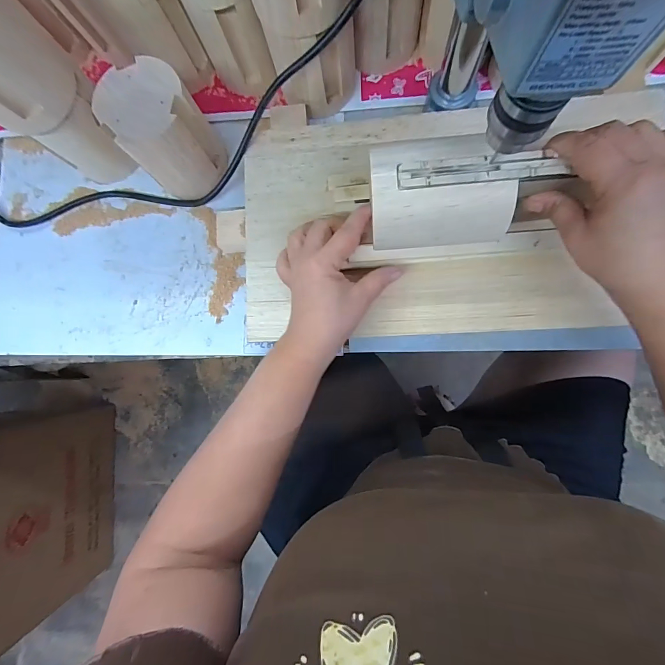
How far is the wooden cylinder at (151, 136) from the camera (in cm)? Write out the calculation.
Edge pixels: (112, 67), (213, 189)
Real size ≈ 15.2 cm
Size in pixels = √((213 - 112)² + (189 - 67)²) = 158 px
Focal length ≈ 360 px
Depth = focal length · real size / size in pixels = 360 · 15.2 / 158 = 34.6 cm
